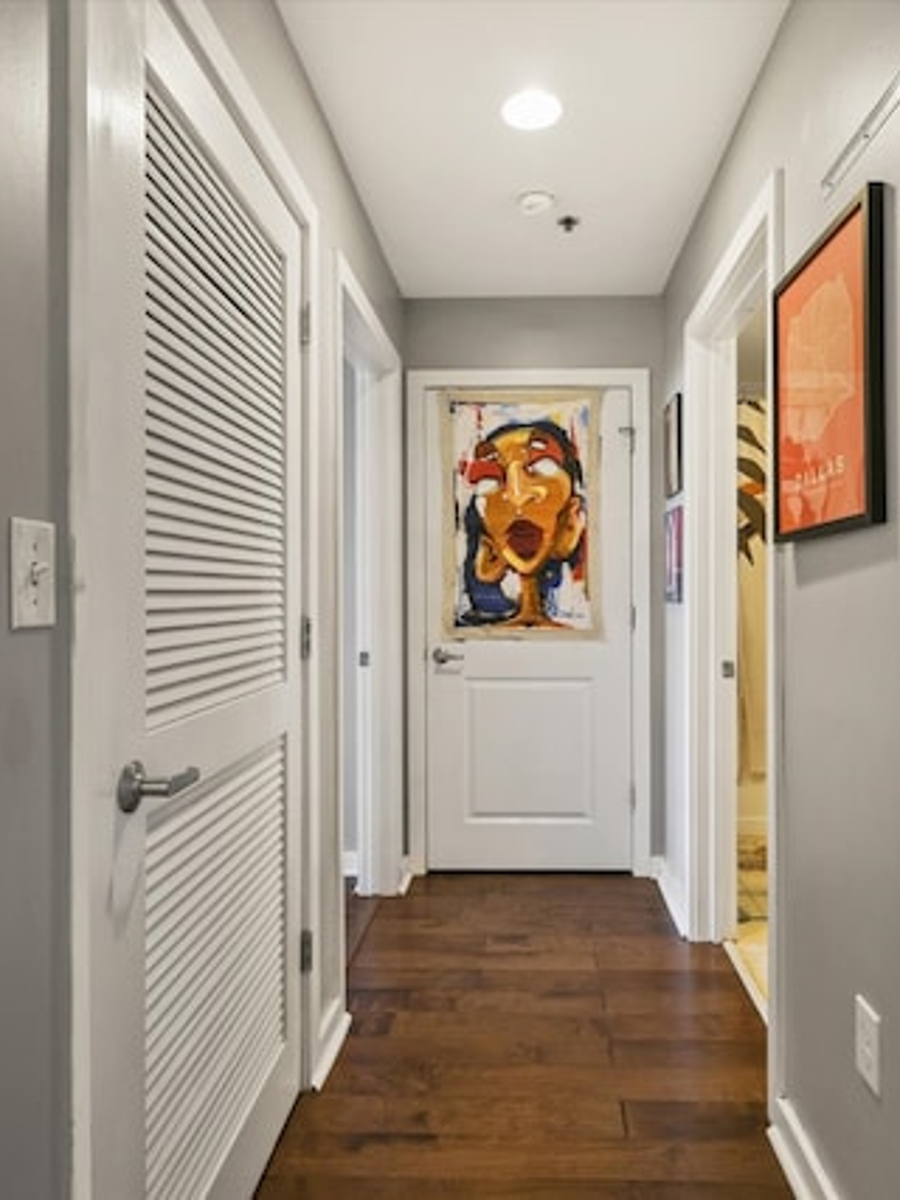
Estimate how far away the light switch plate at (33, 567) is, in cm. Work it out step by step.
Edges: (34, 519), (33, 630)
True size ~ 12.0 cm
Size in the image = sqrt((34 - 33)**2 + (630 - 519)**2) = 111 px
Focal length ~ 880 px
Depth = focal length * true size / size in the image = 880 * 12.0 / 111 = 95.1 cm
